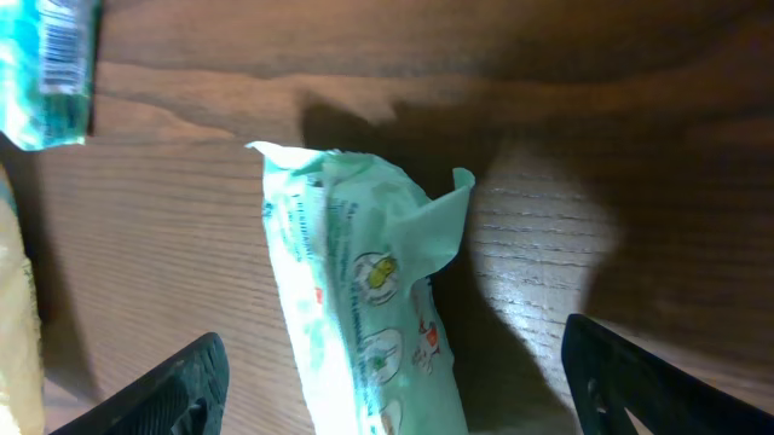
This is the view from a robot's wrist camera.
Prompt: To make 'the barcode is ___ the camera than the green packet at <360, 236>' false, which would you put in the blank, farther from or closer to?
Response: closer to

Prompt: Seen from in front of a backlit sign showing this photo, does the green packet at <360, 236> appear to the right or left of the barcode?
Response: right

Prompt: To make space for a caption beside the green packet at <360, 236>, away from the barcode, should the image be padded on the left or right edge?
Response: right

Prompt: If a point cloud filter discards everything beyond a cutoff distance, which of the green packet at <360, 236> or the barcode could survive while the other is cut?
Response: the green packet

